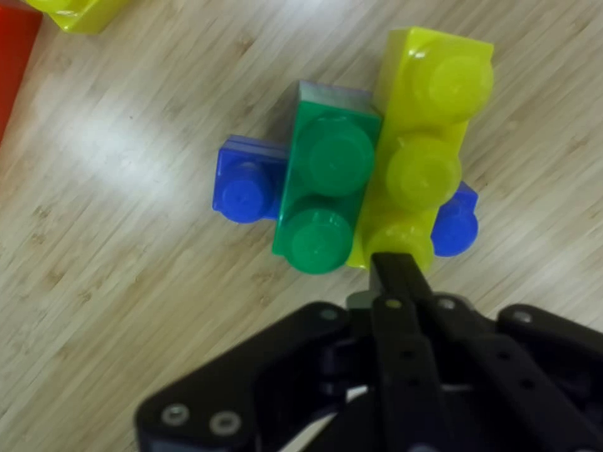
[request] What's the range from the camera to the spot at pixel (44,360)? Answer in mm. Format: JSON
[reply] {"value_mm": 348}
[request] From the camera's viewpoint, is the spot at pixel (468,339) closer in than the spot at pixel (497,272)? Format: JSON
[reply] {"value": true}
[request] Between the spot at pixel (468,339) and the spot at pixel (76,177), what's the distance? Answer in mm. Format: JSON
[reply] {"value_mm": 271}
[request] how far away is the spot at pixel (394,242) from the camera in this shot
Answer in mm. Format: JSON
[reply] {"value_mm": 172}
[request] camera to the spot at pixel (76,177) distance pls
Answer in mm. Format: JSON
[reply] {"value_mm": 297}
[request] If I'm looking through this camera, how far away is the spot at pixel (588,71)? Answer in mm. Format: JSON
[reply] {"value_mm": 269}
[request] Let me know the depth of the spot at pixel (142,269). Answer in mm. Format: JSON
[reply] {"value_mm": 319}
